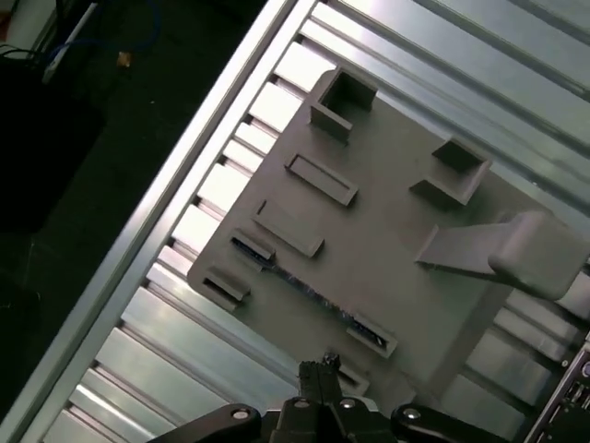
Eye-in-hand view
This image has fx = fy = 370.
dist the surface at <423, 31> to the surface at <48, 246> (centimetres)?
The surface at <423, 31> and the surface at <48, 246> are 123.4 centimeters apart.

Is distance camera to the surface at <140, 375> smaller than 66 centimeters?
yes

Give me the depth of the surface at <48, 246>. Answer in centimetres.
The camera sees the surface at <48, 246> at a depth of 113.5 centimeters.

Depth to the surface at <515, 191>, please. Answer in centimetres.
The surface at <515, 191> appears at a camera distance of 28.0 centimeters.

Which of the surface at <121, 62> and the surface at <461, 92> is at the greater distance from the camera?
Checking the surface at <121, 62> against the surface at <461, 92>, the farther from the camera turns out to be the surface at <121, 62>.

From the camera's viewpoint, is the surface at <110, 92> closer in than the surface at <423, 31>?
no

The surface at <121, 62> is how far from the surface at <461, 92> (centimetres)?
The 3D distance between the surface at <461, 92> and the surface at <121, 62> comes to 118.2 centimeters.

